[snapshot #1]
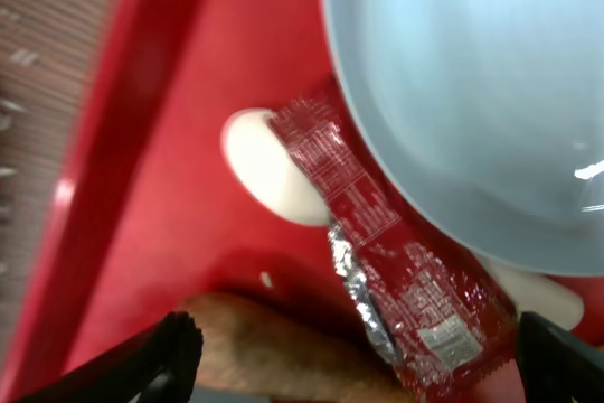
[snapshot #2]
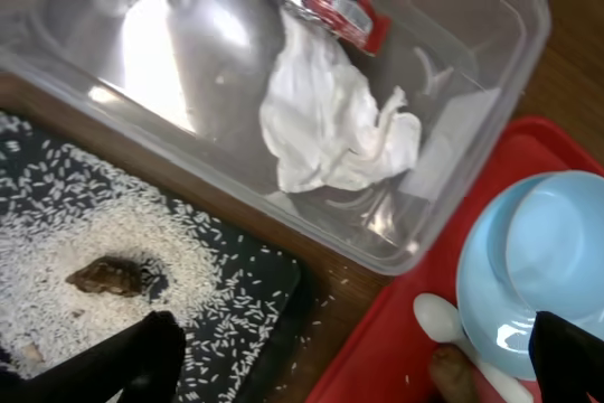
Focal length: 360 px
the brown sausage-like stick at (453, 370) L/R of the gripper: right
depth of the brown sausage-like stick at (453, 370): 30 cm
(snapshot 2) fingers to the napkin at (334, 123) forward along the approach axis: 19 cm
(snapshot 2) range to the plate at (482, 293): 32 cm
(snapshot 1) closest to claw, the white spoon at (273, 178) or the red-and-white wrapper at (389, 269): the red-and-white wrapper
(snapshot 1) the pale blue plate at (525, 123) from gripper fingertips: 9 cm
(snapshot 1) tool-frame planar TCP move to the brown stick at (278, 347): left 3 cm and down 3 cm
